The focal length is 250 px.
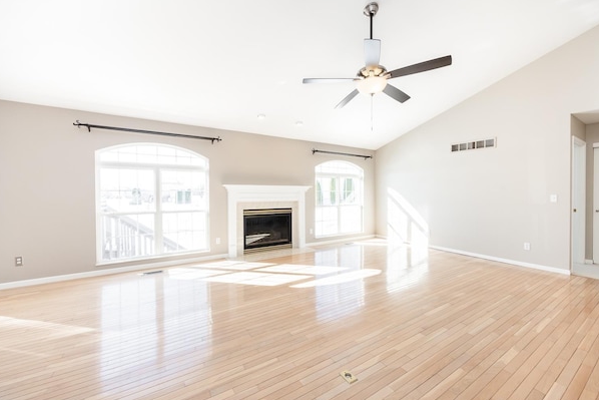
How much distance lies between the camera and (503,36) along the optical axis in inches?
142

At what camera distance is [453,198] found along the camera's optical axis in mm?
5464

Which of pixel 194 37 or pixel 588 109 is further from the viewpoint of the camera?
pixel 588 109

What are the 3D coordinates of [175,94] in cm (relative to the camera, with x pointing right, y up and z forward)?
(-191, 164, 396)

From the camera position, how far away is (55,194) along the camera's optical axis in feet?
13.0

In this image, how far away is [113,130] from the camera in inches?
170

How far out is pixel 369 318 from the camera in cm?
273

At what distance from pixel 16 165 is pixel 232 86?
3.27m

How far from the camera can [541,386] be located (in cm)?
175

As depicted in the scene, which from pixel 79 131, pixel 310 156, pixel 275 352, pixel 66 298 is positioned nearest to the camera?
pixel 275 352

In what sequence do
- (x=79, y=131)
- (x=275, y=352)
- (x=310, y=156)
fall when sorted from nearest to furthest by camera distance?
(x=275, y=352)
(x=79, y=131)
(x=310, y=156)

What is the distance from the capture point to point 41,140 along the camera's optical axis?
152 inches

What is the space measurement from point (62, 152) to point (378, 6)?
193 inches

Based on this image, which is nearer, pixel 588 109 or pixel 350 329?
pixel 350 329

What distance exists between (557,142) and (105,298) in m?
7.07

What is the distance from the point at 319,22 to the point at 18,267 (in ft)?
17.4

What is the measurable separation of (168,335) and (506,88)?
640 cm

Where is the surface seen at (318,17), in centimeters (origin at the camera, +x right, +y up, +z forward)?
(22, 209, 287)

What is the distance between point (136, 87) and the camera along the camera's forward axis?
3.67 metres

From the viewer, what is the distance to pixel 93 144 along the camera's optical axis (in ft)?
13.8

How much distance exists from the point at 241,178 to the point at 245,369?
4.01m

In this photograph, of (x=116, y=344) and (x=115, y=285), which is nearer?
(x=116, y=344)

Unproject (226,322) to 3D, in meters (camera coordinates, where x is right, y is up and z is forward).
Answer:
(-0.75, -1.28, 2.71)
